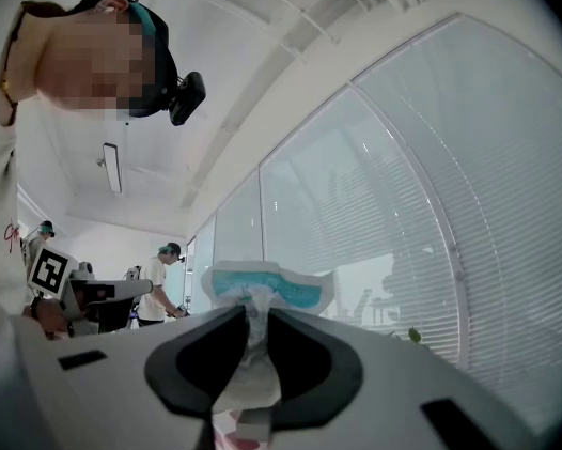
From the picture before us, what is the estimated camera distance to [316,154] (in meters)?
1.083

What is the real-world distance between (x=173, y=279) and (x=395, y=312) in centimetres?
404.7

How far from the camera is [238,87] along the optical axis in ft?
5.504

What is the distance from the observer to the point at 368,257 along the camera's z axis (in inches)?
28.30

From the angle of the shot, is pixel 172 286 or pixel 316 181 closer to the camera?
pixel 316 181

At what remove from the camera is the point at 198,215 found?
3.099m

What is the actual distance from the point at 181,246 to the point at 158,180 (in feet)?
5.517

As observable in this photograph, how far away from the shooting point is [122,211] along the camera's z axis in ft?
9.036

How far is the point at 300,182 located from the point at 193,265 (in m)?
2.652

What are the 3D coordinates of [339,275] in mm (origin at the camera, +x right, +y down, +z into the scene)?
(307, 259, 804)

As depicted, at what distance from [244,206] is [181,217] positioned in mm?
3032

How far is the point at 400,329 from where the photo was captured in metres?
0.526

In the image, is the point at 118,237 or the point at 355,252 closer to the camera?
the point at 355,252

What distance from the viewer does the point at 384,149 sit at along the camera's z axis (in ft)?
2.427

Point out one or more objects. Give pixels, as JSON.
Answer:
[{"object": "pale blue band", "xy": [265, 288]}]

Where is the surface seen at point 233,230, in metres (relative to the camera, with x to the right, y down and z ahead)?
(-0.539, 0.059, 1.769)

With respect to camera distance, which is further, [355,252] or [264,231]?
[264,231]

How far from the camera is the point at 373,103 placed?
2.620 ft
